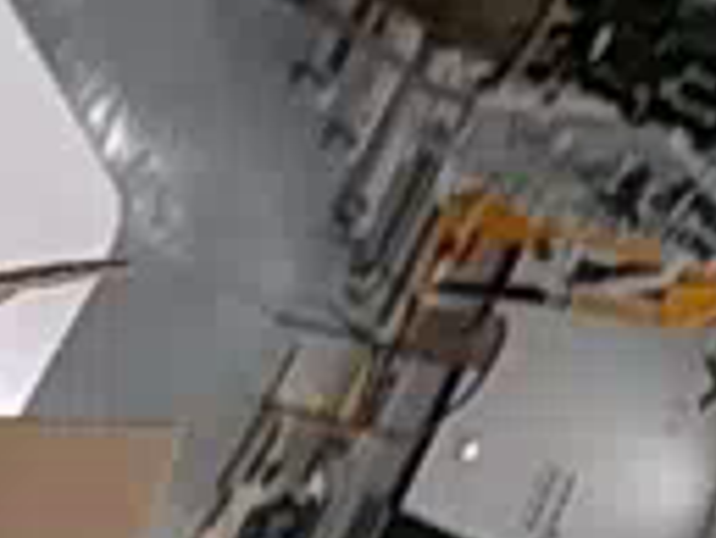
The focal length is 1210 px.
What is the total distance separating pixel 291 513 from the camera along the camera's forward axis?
563.2 centimetres

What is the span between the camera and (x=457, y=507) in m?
9.090

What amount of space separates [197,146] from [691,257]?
6.626 feet

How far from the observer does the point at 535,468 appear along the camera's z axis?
355.98 inches

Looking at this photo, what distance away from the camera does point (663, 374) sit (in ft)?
29.565

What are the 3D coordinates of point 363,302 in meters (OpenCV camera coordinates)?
(0.034, 0.150, 5.309)

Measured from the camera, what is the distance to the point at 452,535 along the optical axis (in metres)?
9.069

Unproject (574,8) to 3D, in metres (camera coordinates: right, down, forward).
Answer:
(0.541, -0.646, 2.972)

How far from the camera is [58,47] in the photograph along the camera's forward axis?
2.201 meters

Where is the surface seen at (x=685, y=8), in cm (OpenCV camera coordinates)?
(75.4, -59.8, 273.2)

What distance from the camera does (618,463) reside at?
8956mm

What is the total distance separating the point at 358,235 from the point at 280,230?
77.8 centimetres

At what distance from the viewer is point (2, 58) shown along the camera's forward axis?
44.4cm

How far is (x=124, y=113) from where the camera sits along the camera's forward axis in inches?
100.75
